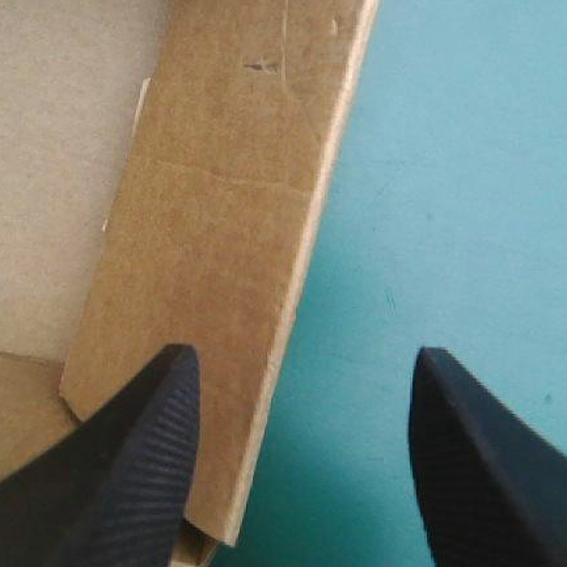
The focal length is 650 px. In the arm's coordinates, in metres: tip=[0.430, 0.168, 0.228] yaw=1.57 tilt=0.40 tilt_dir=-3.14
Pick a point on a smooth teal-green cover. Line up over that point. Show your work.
Smooth teal-green cover: at (523, 219)
Going straight down, the gripper lands at: (299, 316)
Error right in the picture ≈ 0.090 m
Error up in the picture ≈ 0.041 m
Picture right, in the arm's axes = (cos(yaw), sin(yaw)) = (cos(1.57), sin(1.57)) = (0.001, 1.000)
Picture up, in the arm's axes = (-sin(yaw), cos(yaw)) = (-1.000, 0.001)
Move = error right · picture right + error up · picture up = 0.090 · (0.001, 1.000) + 0.041 · (-1.000, 0.001) = (-0.041, 0.090) m
Goal = tip + move = (0.430, 0.168) + (-0.041, 0.090) = (0.389, 0.258) m
Distance to move = √((-0.041)² + 0.090²) = 0.099 m
Already lined up (within 0.02 m)? 0.099 ≥ 0.02, so no
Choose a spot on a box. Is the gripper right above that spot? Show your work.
Box: at (56, 246)
Going straight down, the gripper lands at: (299, 316)
Error right in the picture ≈ -0.097 m
Error up in the picture ≈ 0.026 m
Picture right, in the arm's axes = (cos(yaw), sin(yaw)) = (cos(1.57), sin(1.57)) = (0.001, 1.000)
Picture up, in the arm's axes = (-sin(yaw), cos(yaw)) = (-1.000, 0.001)
Move = error right · picture right + error up · picture up = -0.097 · (0.001, 1.000) + 0.026 · (-1.000, 0.001) = (-0.026, -0.097) m
Goal = tip + move = (0.430, 0.168) + (-0.026, -0.097) = (0.404, 0.071) m
Distance to move = √((-0.026)² + (-0.097)²) = 0.100 m
Lined up (within 0.02 m)? 0.100 ≥ 0.02, so no
